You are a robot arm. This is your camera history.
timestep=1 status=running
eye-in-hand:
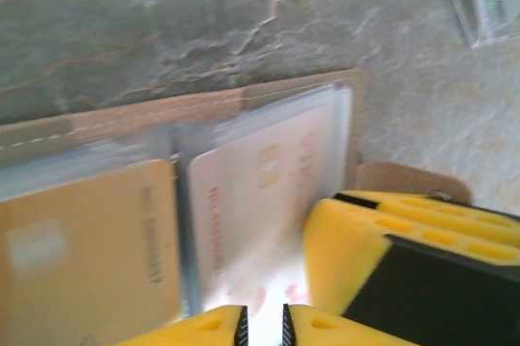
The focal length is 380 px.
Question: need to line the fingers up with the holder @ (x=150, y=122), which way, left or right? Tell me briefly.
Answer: Left, that's it.

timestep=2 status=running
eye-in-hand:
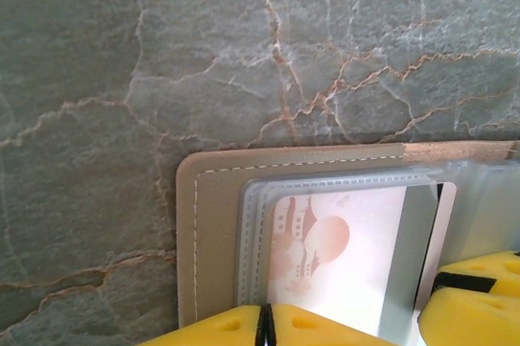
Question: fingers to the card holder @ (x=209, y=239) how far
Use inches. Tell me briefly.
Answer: The fingertips are 1.0 inches from the card holder @ (x=209, y=239).

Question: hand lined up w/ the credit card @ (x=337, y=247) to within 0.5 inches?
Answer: no

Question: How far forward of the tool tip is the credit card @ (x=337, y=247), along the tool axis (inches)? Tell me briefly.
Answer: 0.4 inches in the pointing direction.

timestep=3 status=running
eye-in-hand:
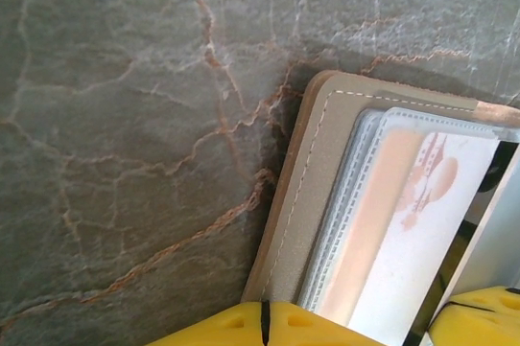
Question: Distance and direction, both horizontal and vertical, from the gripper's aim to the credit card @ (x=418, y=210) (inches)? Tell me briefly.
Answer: 1.6 inches to the right and 0.8 inches up, then it's aligned.

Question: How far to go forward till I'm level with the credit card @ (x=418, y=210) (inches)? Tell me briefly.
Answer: Approx. 0.7 inches.

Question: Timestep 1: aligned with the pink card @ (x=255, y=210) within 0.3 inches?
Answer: no

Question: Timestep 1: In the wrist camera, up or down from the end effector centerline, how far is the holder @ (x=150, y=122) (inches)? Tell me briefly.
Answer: You need 1.9 inches up.

